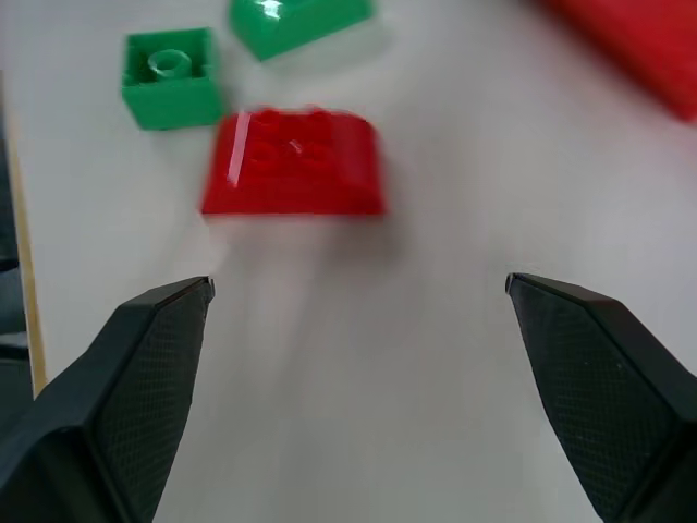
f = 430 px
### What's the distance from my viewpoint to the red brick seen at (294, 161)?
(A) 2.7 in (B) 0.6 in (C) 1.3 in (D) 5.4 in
(D)

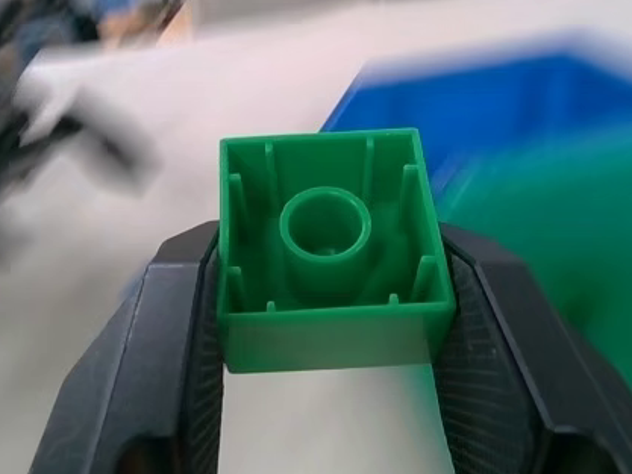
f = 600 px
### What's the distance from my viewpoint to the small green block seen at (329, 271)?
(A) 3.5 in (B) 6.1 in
(A)

